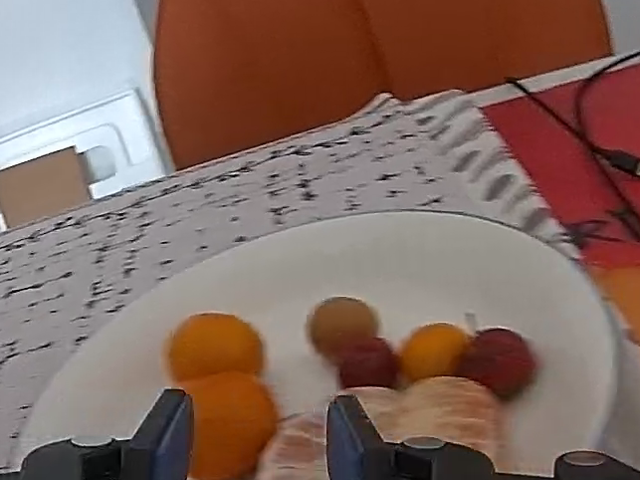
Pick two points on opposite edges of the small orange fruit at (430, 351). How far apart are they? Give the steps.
Actual size ≈ 2.4 cm
Opposite edges: (400, 358), (468, 344)
Size in pixels = √((468 - 400)² + (358 - 344)²) = 69 px
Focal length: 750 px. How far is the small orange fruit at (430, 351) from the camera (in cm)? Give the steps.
Depth = focal length · actual size / size in pixels = 750 · 2.4 / 69 = 26.1 cm
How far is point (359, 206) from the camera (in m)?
0.402
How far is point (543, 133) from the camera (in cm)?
41.5
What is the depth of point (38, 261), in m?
0.482
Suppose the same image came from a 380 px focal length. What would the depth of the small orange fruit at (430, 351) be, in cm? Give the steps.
Depth = focal length · actual size / size in pixels = 380 · 2.4 / 69 = 13.2 cm
